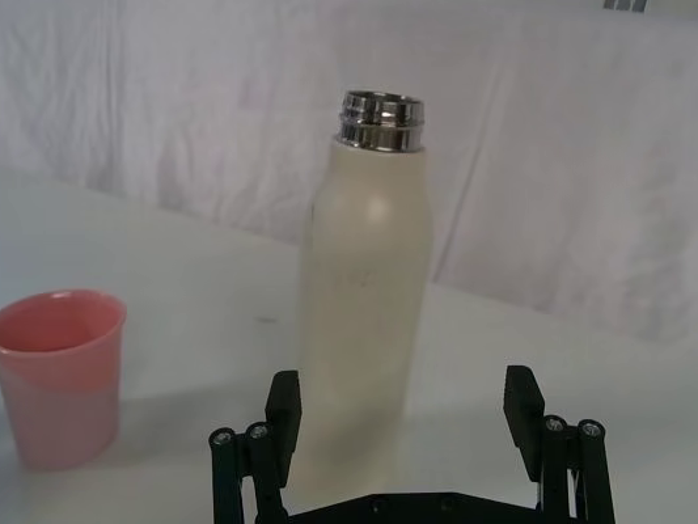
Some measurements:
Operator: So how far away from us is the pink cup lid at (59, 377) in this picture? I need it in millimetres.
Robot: around 264 millimetres
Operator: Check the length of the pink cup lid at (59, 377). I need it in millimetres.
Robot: around 100 millimetres
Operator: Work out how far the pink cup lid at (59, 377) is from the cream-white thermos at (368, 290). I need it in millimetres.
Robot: around 170 millimetres
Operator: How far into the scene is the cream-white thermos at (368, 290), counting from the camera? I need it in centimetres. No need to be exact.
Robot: around 24 centimetres
